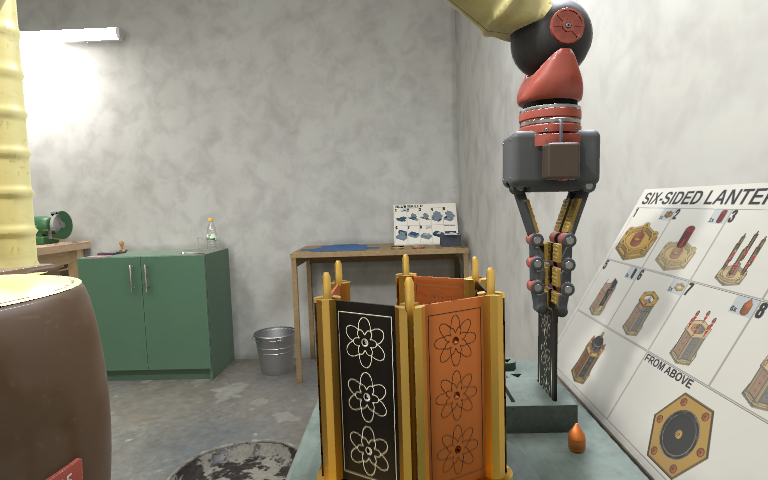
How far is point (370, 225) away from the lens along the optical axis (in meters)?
3.295

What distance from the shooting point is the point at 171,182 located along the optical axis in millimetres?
3310

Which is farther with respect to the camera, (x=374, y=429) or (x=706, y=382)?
(x=706, y=382)

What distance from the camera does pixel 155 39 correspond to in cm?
323.7

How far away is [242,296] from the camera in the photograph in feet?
11.021

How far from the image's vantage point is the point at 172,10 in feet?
10.561

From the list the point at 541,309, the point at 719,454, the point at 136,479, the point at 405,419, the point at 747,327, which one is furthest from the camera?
the point at 136,479

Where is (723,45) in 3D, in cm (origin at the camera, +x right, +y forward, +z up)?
(43.4, 60.7, 24.9)

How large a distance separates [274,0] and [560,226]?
3.250 m

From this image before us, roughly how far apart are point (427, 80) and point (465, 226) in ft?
3.423

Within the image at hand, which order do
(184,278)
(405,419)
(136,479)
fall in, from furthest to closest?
(184,278) → (136,479) → (405,419)

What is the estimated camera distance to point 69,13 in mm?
3240

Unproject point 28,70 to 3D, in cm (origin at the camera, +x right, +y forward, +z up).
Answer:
(-245.8, 327.8, 117.2)

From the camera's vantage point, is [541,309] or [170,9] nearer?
[541,309]

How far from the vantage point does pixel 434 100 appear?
3.217 metres

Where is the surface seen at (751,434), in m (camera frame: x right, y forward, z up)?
(0.276, 0.356, -0.146)

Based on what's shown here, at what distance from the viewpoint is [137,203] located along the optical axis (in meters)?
3.329

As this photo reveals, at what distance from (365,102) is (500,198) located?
1.614m

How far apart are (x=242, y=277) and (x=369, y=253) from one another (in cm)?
108.1

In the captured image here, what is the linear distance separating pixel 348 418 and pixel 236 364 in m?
3.200

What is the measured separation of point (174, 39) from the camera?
10.609ft

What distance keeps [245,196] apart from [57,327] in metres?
2.924

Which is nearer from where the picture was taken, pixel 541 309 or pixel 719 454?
pixel 719 454
